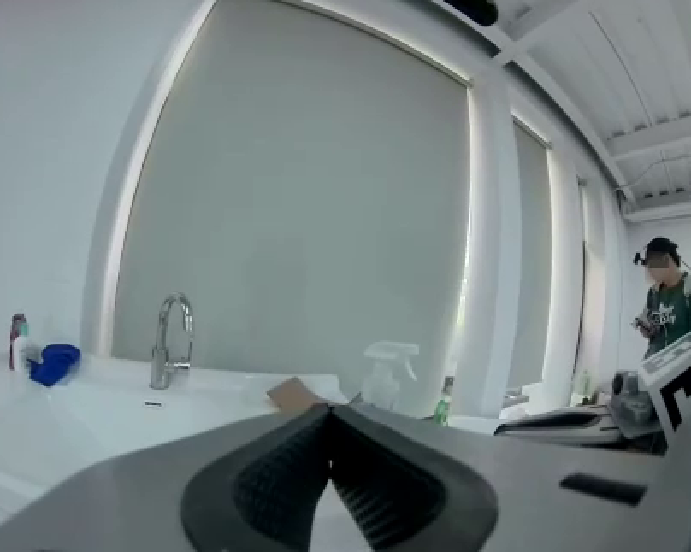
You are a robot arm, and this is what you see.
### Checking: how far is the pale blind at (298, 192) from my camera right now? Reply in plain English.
Approximately 38.3 inches.

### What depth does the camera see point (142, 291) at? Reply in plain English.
Somewhere near 28.8 inches.

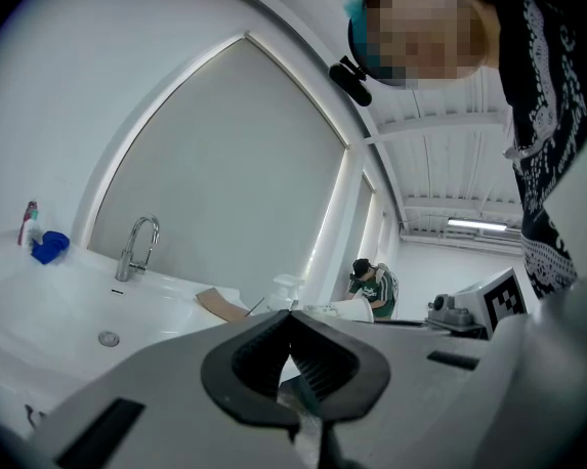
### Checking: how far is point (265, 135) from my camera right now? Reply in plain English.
Approximately 38.7 inches.

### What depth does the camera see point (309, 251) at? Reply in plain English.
Somewhere near 57.2 inches.

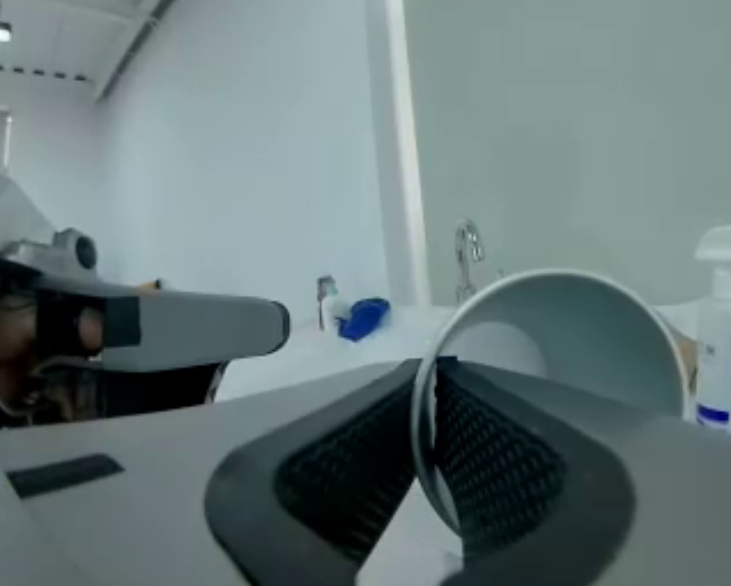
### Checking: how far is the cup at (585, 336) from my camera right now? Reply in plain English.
Approximately 4.5 inches.

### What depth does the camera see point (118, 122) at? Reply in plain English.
Somewhere near 111.8 inches.

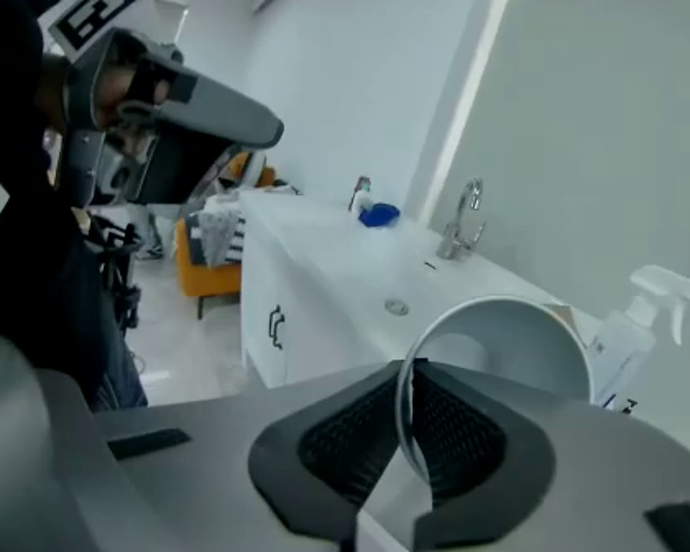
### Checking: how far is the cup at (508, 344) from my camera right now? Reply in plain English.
Approximately 4.2 inches.

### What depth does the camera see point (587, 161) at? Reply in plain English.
Somewhere near 18.5 inches.

